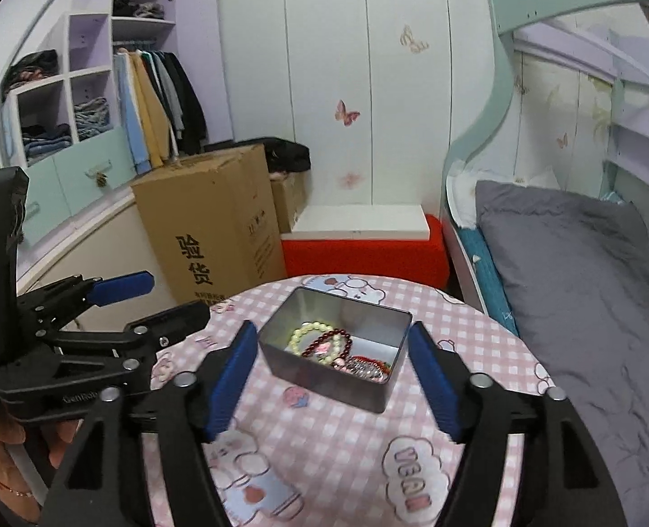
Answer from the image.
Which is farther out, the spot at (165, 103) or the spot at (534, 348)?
the spot at (165, 103)
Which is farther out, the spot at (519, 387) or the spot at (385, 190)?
the spot at (385, 190)
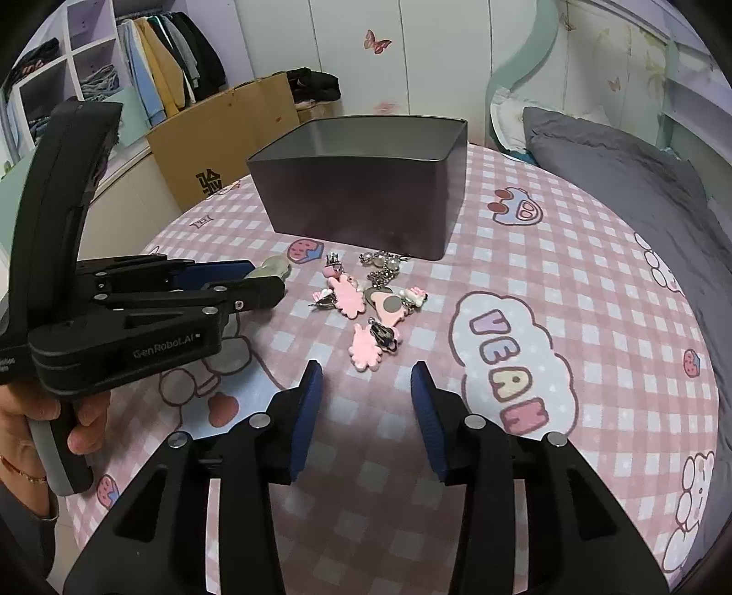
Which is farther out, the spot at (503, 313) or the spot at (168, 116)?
the spot at (168, 116)
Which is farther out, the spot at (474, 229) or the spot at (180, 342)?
the spot at (474, 229)
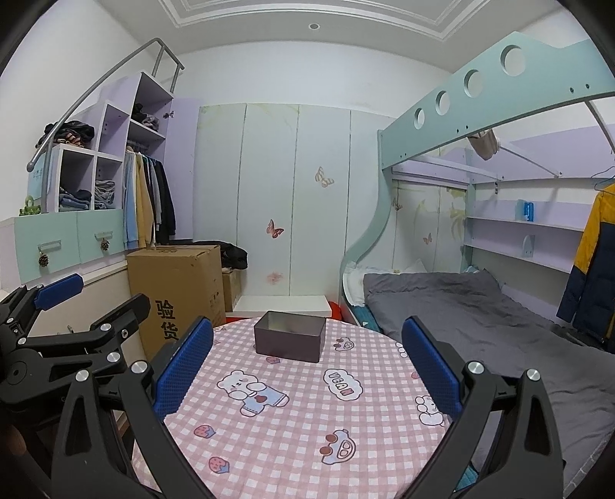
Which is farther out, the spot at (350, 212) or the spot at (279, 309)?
the spot at (350, 212)
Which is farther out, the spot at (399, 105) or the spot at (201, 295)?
the spot at (399, 105)
